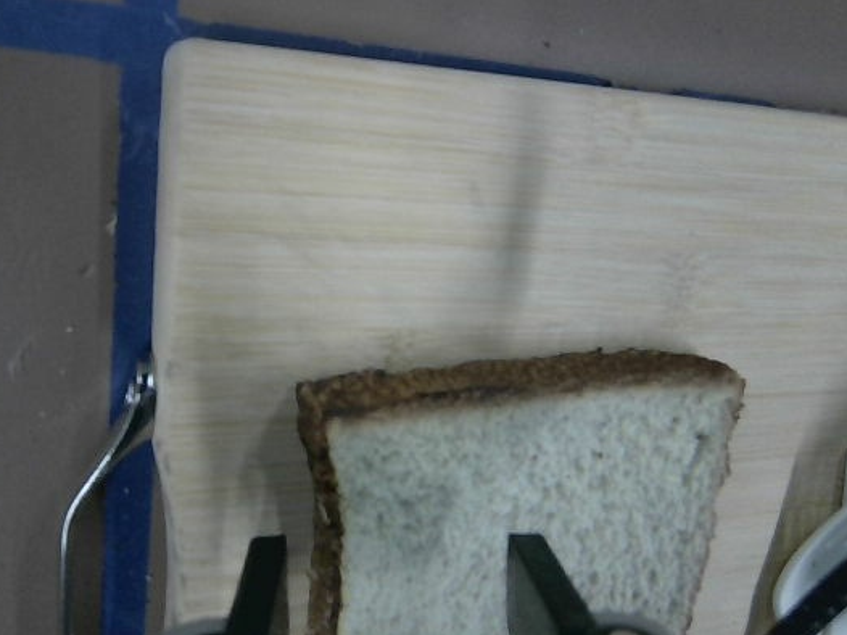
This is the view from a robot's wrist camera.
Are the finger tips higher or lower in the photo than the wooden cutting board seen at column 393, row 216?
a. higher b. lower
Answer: b
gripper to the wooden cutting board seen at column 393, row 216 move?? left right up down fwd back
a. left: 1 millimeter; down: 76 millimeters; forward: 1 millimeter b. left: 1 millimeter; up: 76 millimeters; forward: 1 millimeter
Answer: b
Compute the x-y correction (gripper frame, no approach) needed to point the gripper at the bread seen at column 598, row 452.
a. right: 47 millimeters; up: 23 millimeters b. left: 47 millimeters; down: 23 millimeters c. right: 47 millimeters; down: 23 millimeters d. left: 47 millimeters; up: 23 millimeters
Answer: a
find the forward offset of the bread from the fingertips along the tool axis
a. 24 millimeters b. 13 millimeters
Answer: b
